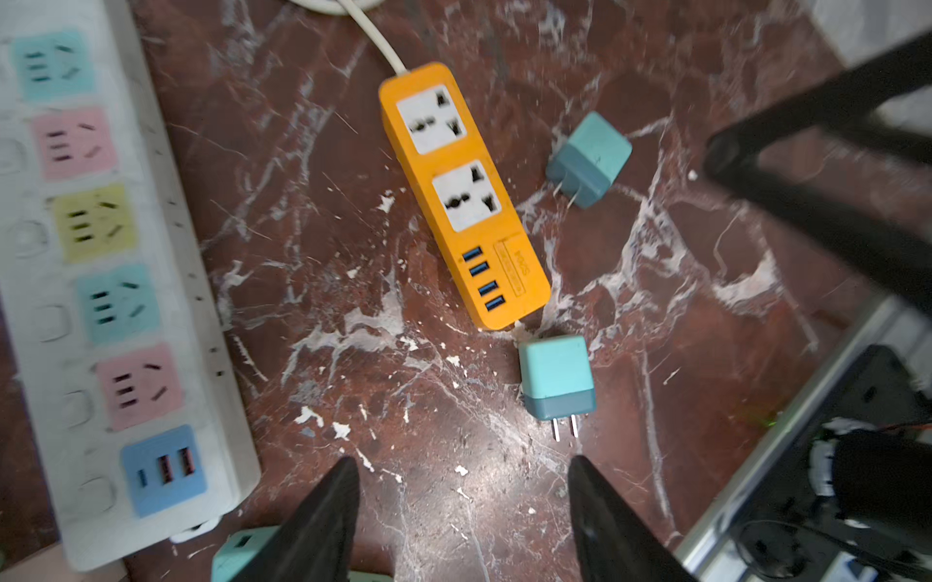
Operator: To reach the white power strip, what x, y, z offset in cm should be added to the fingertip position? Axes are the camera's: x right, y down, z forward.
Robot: (-15.9, 3.2, 7.2)
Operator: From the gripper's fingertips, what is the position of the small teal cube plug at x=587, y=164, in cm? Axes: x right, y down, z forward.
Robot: (8.4, -13.0, 12.7)
